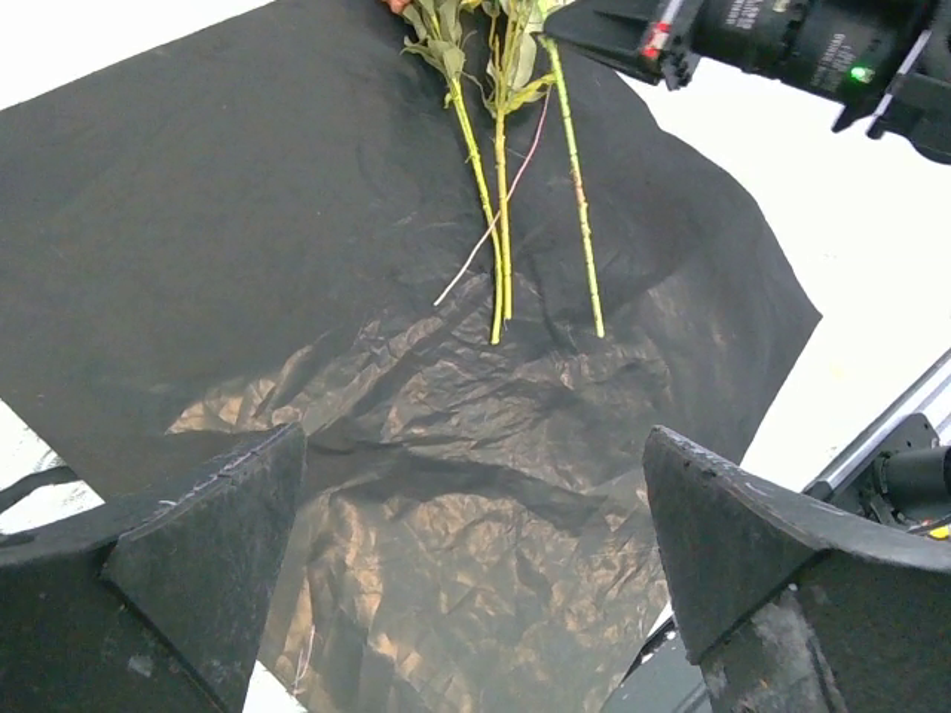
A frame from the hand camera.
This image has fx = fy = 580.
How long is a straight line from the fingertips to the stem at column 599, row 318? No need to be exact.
~32 cm
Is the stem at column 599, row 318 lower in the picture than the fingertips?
no
